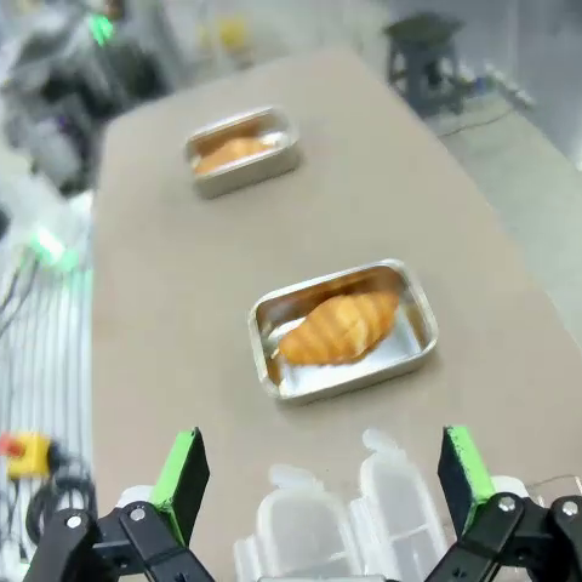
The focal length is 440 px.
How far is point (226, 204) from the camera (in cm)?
67.3
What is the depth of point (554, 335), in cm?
44.9
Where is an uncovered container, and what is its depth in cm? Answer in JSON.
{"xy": [283, 309], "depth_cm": 50.5}
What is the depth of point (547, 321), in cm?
45.9
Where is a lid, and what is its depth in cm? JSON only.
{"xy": [304, 532], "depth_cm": 39.8}
